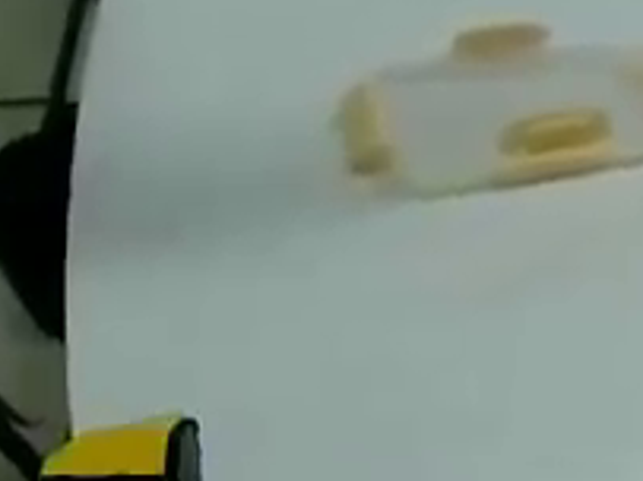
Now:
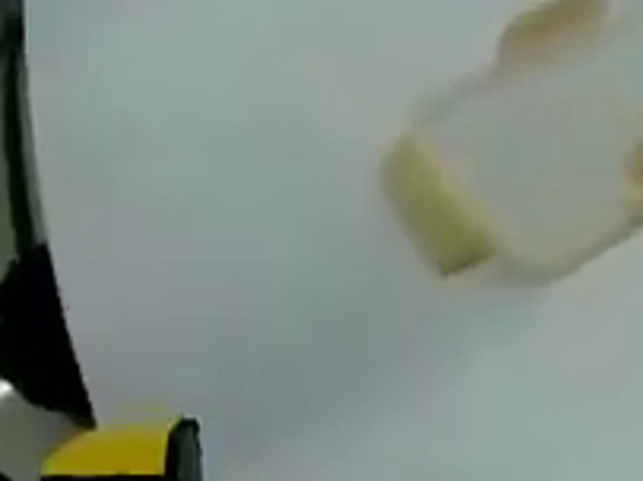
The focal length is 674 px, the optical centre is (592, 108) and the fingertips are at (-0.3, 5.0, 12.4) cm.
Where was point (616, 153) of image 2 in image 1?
[495, 128]
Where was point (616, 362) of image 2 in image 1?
[442, 261]
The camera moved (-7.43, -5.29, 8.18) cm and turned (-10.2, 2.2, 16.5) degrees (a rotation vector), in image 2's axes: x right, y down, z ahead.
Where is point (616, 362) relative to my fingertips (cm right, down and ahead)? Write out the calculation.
Match in image 1: (442, 261)
Lens distortion: large, but it has little effect on this depth
With the camera's turn undone = (442, 261) rotated by (10.2, -2.2, -16.5) degrees = (452, 180)
Disparity in y = 180 − 362 = -182 px
Pixels from centre = 180 − 108 = 72 px
Depth = (focal length × move down − pixels from centre × move ahead) ÷ disparity = (674 × (-5.29) − 72 × 8.18) ÷ (-182) = (-3565.46 − 588.96) ÷ (-182) = -4154.42 ÷ (-182) = 22.8 cm
Right of the camera ≈ 0.8 cm
Down from the camera ≈ 9.1 cm
Offset = (right, down, depth) − fingertips = (0.8, 9.1, 22.8) − (-0.3, 5.0, 12.4) = (1.1, 4.1, 10.4) cm
Between the fingers? no
